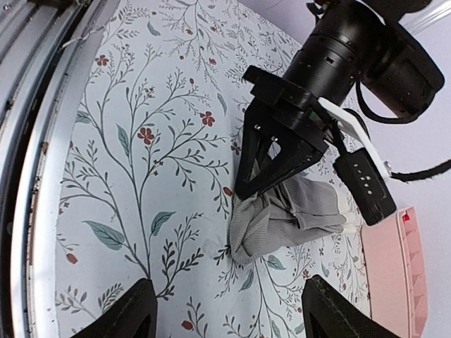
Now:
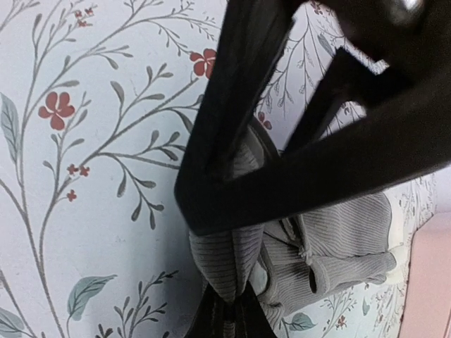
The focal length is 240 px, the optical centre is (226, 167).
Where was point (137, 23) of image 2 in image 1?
[174, 98]
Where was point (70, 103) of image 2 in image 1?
[151, 133]
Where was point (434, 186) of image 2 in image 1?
hidden
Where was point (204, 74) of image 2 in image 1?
[207, 124]
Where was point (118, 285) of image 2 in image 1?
[176, 217]
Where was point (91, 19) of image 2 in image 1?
[153, 94]
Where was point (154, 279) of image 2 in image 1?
[193, 215]
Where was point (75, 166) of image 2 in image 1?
[157, 160]
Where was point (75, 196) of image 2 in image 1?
[157, 173]
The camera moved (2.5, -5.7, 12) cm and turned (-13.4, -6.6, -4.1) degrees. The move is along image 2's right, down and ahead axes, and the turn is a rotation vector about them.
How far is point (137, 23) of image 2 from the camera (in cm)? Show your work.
Match in image 1: (174, 98)
Lens distortion: too large to triangulate
Depth ≈ 10.1 cm
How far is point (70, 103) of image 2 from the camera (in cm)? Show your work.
Match in image 1: (151, 133)
Lens distortion: too large to triangulate
Depth ≈ 8.2 cm
